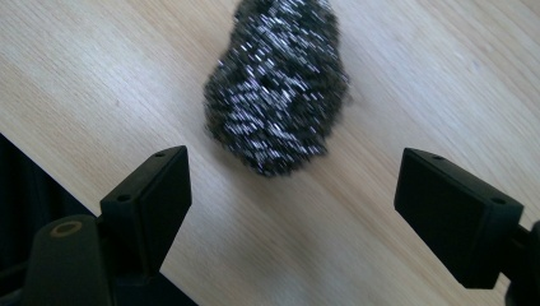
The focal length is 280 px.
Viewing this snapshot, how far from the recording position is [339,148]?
133 millimetres

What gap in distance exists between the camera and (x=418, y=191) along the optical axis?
0.289ft

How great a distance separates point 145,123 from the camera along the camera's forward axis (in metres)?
0.133

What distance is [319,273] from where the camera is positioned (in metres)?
0.140

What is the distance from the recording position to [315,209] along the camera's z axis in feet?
0.449

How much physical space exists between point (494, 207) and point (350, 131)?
0.074 meters

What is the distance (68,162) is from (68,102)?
2.9 cm

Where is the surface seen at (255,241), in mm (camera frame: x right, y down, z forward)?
(-7, 44, 139)

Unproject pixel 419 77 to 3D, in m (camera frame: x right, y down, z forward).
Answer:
(0.070, -0.035, 0.127)

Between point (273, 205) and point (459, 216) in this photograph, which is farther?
point (273, 205)

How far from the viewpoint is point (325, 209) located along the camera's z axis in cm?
13.7

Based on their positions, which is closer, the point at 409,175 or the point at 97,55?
the point at 409,175

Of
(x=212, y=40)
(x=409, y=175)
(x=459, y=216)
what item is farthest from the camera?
(x=212, y=40)

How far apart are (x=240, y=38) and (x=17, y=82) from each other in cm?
12.0

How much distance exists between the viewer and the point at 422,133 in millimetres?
131

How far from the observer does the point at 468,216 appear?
0.068 metres

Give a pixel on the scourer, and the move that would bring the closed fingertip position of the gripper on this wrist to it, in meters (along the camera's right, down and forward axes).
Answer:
[277, 83], offset (-0.006, -0.031, -0.024)

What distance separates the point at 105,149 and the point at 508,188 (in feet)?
0.649
